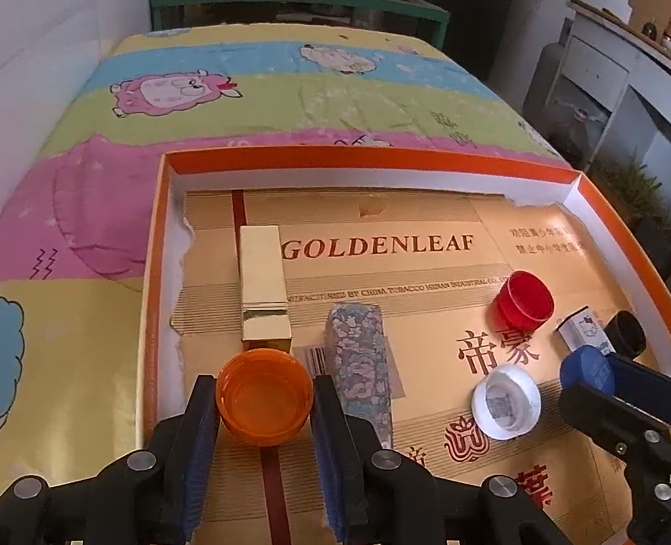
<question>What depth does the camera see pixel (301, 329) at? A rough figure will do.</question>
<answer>6 in</answer>
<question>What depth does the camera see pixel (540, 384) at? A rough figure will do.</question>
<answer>6 in</answer>
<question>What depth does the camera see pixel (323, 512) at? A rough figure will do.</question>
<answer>4 in</answer>
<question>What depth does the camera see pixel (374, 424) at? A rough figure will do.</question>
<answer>5 in</answer>
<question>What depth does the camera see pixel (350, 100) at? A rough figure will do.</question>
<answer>13 in</answer>
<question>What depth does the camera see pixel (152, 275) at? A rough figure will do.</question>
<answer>5 in</answer>
